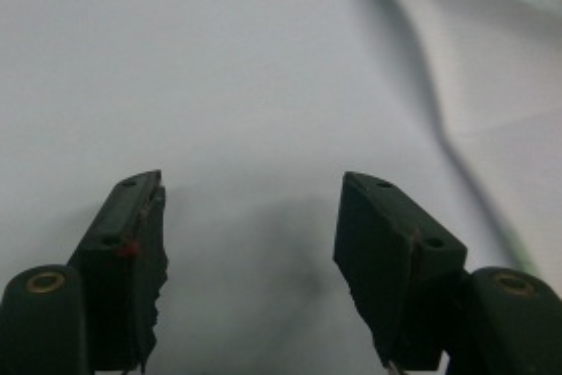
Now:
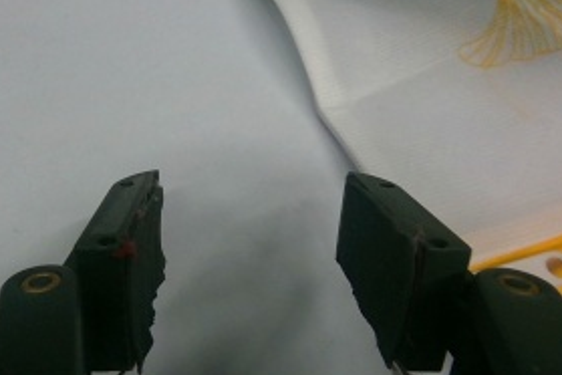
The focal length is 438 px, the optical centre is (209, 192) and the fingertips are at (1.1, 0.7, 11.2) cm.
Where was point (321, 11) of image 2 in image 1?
[456, 30]
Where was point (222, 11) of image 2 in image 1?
[343, 18]
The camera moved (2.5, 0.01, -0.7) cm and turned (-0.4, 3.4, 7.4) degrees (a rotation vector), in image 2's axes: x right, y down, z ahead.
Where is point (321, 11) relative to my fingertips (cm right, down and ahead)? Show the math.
Match in image 1: (456, 30)
Lens distortion: small
Without the rotation = (456, 30) rotated by (0.4, -3.4, -7.4) degrees = (401, 3)
Disparity in x = 401 - 321 = 80 px
Pixels from centre = 401 - 209 = 192 px
Depth = (focal length * move right - pixels from centre * move ahead) / disparity = (438 * 2.5 - 192 * (-0.7)) / 80 = (1095 - (-134.4)) / 80 = 1229.4 / 80 = 15.4 cm
Right of the camera = (x - centre x) * depth / focal length = (321 - 209) * 15.4 / 438 = 3.9 cm
Down from the camera = (y - centre y) * depth / focal length = (11 - 192) * 15.4 / 438 = -6.4 cm
From the fingertips = (right, down, depth) - fingertips = (3.9, -6.4, 15.4) - (1.1, 0.7, 11.2) = (2.8, -7.1, 4.2) cm
Between the fingers? no
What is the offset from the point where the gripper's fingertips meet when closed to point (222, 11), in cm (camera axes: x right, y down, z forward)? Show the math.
Match in image 1: (343, 18)
Lens distortion: small
Without the rotation = (343, 18) rotated by (0.4, -3.4, -7.4) degrees = (292, 3)
Disparity in x = 292 - 222 = 70 px
Pixels from centre = 292 - 209 = 83 px
Depth = (focal length * move right - pixels from centre * move ahead) / disparity = (438 * 2.5 - 83 * (-0.7)) / 70 = (1095 - (-58.1)) / 70 = 1153.1 / 70 = 16.5 cm
Right of the camera = (x - centre x) * depth / focal length = (222 - 209) * 16.5 / 438 = 0.5 cm
Down from the camera = (y - centre y) * depth / focal length = (11 - 192) * 16.5 / 438 = -6.8 cm
From the fingertips = (right, down, depth) - fingertips = (0.5, -6.8, 16.5) - (1.1, 0.7, 11.2) = (-0.6, -7.5, 5.3) cm
Between the fingers? no
